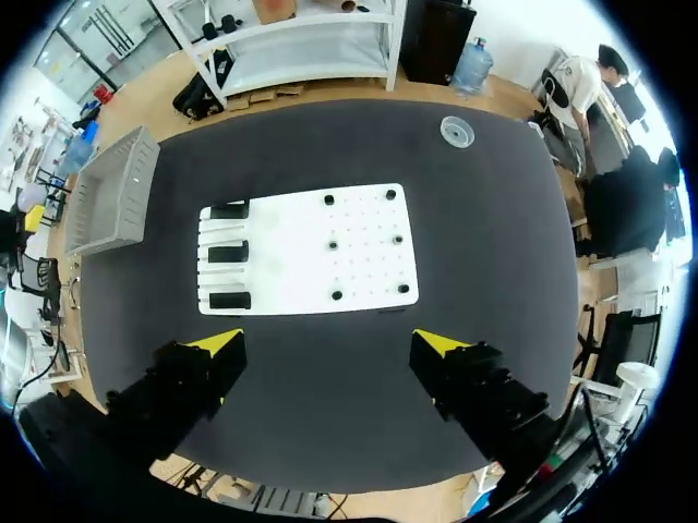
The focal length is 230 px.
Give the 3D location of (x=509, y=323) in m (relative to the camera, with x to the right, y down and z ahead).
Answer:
(0.257, 0.102, 0.258)

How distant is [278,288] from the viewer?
282 mm

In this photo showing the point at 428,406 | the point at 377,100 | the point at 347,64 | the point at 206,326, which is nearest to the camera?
the point at 428,406

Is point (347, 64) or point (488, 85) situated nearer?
point (347, 64)

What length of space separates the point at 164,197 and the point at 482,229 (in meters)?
0.533

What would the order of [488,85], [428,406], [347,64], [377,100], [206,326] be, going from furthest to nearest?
[488,85], [347,64], [377,100], [206,326], [428,406]

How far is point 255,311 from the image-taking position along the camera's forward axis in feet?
0.919

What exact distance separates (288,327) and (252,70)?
1.701 m

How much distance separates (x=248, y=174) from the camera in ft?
1.048

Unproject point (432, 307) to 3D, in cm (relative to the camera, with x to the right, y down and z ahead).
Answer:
(12.4, 6.9, 27.1)

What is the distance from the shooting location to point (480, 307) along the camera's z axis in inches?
10.47

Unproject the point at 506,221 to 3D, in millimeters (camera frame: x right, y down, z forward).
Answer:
(264, -50, 283)

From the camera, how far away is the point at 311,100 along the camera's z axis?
1215 mm

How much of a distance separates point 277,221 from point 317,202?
0.059 m

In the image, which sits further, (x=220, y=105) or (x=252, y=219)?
(x=220, y=105)

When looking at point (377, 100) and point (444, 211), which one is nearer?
point (444, 211)

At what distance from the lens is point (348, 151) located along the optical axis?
0.314 metres

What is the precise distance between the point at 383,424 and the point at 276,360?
173mm

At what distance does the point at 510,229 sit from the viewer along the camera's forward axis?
0.280 meters

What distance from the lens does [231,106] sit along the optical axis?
1242 mm

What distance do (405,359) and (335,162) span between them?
0.283 m

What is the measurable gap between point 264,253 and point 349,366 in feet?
0.596

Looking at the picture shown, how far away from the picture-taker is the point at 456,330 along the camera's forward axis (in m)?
0.264
